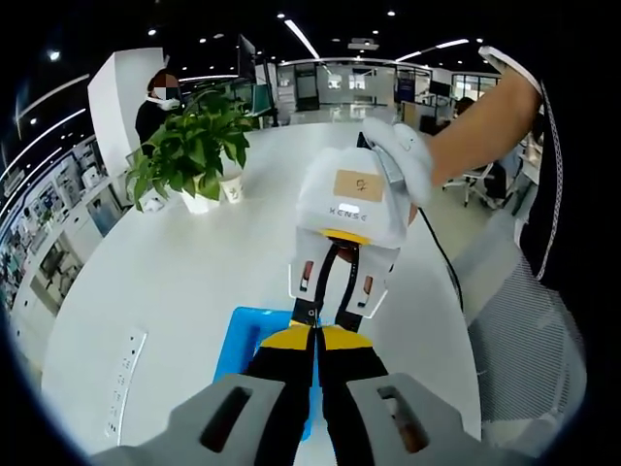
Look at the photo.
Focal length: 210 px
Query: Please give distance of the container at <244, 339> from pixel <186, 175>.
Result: 38.7 cm.
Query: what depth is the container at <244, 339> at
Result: 26.2 cm.
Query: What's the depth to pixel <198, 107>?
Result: 39.2 cm.
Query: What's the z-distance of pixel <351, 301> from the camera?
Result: 16.0 cm.
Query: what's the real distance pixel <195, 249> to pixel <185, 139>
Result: 26.7 cm.
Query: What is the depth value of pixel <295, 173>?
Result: 70.5 cm.
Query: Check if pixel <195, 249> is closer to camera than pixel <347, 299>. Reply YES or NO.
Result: NO.
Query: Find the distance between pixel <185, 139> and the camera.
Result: 37.1 cm.
